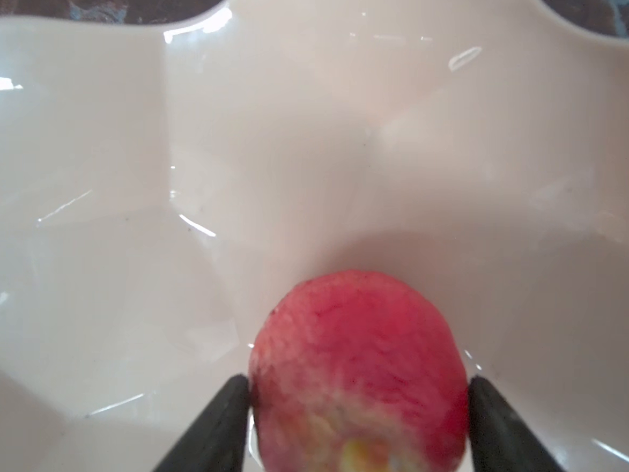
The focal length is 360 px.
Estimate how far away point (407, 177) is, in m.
0.113
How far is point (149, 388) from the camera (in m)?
0.118
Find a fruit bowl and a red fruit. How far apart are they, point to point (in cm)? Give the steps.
Fruit bowl: pixel (625, 205), depth ≈ 9.2 cm
Red fruit: pixel (357, 375), depth ≈ 7.9 cm
Difference across the image ≈ 7.6 cm
Depth difference = 9.2 - 7.9 = 1.3 cm
Total distance = √(difference across the image² + depth difference²) = √(7.6² + 1.3²) = 7.7 cm
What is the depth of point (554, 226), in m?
0.105
